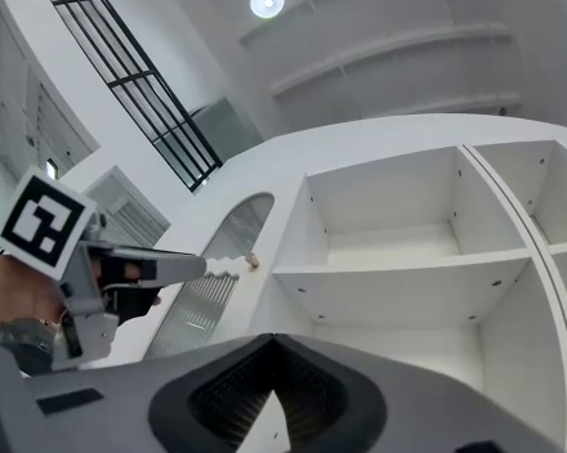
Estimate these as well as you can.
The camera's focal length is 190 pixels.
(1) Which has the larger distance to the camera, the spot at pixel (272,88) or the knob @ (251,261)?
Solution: The spot at pixel (272,88).
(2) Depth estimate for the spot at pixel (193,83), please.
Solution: 2.50m.
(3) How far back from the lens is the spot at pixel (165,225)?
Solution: 1.82m.
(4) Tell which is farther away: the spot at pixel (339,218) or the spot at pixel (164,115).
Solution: The spot at pixel (164,115).
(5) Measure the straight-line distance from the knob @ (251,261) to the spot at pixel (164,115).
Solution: 2.61m.
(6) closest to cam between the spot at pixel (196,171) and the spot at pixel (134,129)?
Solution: The spot at pixel (134,129).
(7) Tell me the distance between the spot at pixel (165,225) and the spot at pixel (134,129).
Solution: 1.02m.
